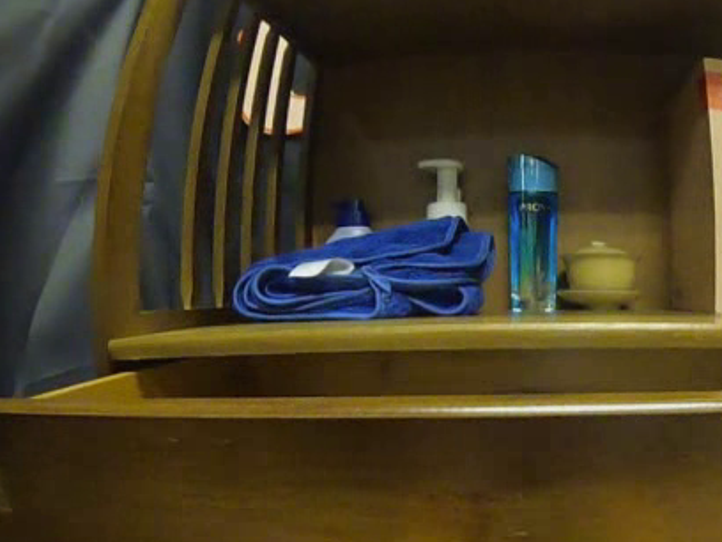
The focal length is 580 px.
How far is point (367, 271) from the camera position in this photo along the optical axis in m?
0.43

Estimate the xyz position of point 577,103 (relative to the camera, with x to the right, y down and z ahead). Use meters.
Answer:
(0.243, -0.246, 0.654)

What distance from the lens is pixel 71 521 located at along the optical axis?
0.16 m

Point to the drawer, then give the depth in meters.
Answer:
[540,523], 0.123 meters

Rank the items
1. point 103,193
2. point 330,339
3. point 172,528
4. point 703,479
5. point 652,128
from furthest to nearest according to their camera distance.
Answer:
point 652,128, point 103,193, point 330,339, point 172,528, point 703,479

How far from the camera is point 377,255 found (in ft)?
1.49

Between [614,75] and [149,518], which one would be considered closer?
[149,518]

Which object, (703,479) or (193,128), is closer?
(703,479)

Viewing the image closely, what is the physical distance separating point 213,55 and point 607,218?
47.8 centimetres

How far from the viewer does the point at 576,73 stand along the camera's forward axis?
2.163ft

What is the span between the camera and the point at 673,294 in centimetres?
58.1

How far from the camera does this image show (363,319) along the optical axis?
1.375 feet

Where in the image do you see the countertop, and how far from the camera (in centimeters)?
(540,337), 28.2 centimeters

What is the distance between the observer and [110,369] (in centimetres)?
36.7

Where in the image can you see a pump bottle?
(445, 190)

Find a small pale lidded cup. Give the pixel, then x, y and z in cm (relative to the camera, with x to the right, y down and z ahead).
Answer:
[600,270], at (23.5, -0.7, 54.5)

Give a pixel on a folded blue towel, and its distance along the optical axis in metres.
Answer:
[367, 275], 0.424 metres

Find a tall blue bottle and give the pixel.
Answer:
[533, 231]

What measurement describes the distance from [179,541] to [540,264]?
0.51 m

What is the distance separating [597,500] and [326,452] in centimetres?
6.9

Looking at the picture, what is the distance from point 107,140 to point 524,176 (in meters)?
0.41

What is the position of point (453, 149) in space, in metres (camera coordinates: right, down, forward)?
(0.103, -0.170, 0.688)

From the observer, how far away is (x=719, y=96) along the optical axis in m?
0.44
